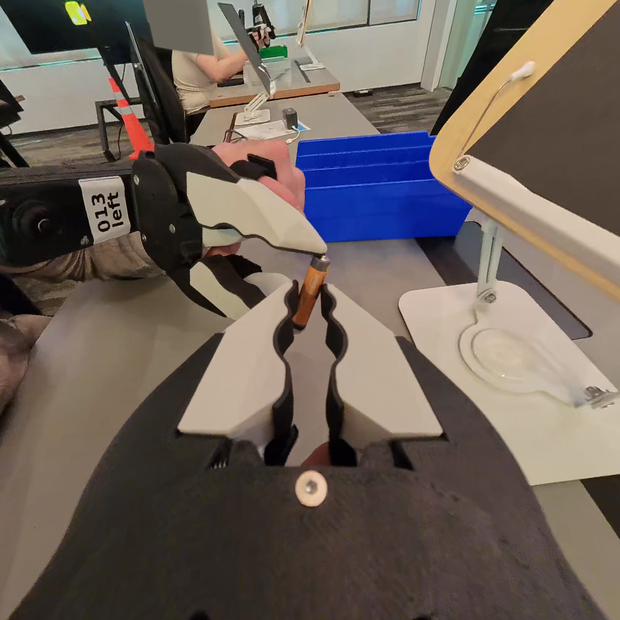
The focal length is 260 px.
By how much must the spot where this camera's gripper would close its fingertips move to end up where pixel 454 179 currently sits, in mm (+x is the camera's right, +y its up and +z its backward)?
(128, 101, -78)

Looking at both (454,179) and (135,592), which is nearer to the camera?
(135,592)

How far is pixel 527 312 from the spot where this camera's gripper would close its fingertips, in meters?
0.31

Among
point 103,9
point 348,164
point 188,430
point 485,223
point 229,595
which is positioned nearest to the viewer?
point 229,595

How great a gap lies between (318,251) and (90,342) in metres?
0.38

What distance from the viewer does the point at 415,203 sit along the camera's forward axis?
1.277 feet

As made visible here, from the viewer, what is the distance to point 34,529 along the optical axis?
21.9cm

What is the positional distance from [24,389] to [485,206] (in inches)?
20.43

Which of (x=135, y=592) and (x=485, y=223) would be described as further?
(x=485, y=223)

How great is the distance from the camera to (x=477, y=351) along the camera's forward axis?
11.11 inches

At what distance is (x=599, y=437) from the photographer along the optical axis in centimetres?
22.6

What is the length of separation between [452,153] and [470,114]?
0.04 metres

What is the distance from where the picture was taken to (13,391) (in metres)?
0.30

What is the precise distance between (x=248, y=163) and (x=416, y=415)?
0.519 ft

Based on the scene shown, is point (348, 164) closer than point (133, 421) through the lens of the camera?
No

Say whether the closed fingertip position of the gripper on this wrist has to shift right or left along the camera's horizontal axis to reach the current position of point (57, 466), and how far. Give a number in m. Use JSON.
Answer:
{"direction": "left", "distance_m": 0.243}

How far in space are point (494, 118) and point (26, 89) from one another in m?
5.86

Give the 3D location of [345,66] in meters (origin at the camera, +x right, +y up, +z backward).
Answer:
(0.532, 3.670, -3.914)

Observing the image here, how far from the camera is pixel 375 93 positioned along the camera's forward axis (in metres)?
4.16

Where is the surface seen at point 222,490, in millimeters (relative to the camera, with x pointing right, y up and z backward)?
(-17, -34, -49)

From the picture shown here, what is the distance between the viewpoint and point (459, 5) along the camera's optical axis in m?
3.42

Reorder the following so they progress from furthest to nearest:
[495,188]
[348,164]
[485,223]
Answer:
1. [348,164]
2. [485,223]
3. [495,188]

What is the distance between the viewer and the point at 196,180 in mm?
147

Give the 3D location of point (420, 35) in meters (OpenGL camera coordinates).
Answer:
(1.605, 3.978, -3.763)

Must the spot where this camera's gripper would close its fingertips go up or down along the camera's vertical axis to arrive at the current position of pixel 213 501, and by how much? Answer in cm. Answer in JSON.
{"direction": "down", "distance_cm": 5.0}

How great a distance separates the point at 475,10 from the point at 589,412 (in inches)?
213.55

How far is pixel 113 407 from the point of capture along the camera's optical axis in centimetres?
28.6
